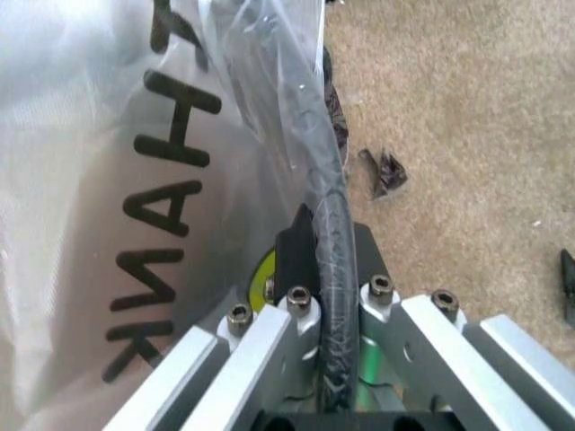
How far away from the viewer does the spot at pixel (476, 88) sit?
36.1 centimeters
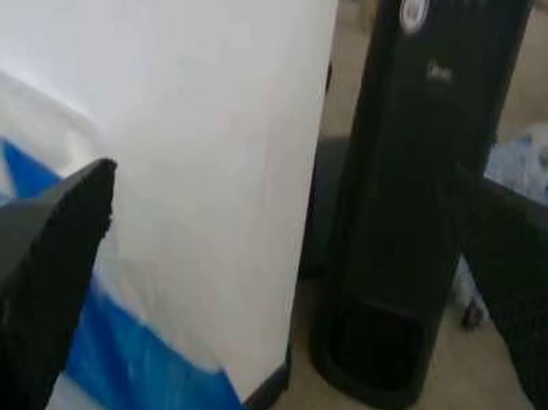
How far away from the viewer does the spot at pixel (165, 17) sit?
38.9 centimeters
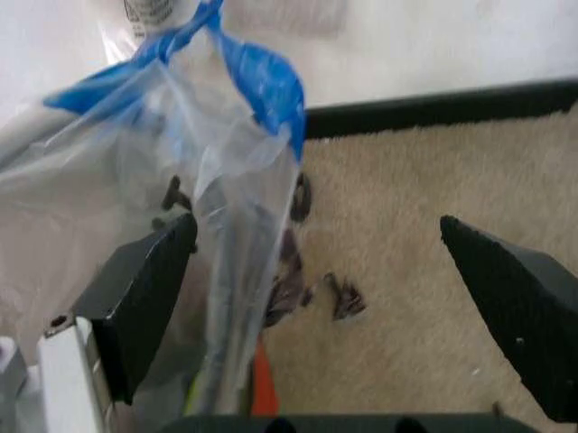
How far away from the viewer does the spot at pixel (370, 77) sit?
43.7 centimeters
